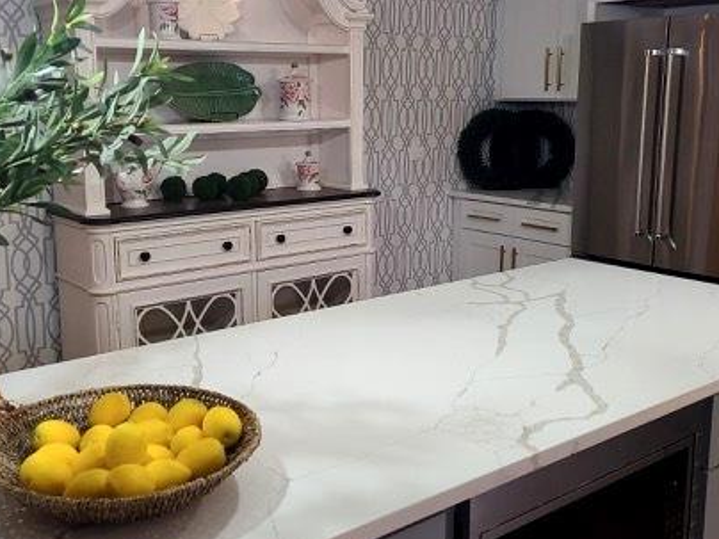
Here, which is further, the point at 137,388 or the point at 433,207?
the point at 433,207

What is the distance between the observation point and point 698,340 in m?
1.81

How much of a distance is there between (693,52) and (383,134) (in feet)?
5.20

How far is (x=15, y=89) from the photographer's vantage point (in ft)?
3.17

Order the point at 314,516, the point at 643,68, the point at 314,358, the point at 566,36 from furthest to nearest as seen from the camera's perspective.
1. the point at 566,36
2. the point at 643,68
3. the point at 314,358
4. the point at 314,516

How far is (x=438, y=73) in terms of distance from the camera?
450cm

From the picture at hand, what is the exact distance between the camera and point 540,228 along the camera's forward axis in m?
4.16

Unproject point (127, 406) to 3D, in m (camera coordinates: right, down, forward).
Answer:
(-0.33, 0.19, 1.19)

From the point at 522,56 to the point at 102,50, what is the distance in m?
2.30

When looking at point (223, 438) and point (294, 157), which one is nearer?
point (223, 438)

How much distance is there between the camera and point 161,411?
1178mm

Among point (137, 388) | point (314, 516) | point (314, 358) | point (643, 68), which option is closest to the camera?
point (314, 516)

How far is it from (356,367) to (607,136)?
2.42m

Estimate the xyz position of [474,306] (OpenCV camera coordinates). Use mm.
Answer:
(277, 89, 2061)

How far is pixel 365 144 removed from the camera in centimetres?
429

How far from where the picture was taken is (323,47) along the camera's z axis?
3.58 meters

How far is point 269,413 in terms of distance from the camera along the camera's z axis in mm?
1396

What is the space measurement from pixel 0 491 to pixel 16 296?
2381mm

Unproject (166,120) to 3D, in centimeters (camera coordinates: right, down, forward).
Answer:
(-81, -63, 348)

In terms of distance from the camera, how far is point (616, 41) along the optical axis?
139 inches

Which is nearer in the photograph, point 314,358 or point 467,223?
point 314,358

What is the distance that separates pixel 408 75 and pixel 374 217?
0.92 m

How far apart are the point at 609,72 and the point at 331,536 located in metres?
3.01
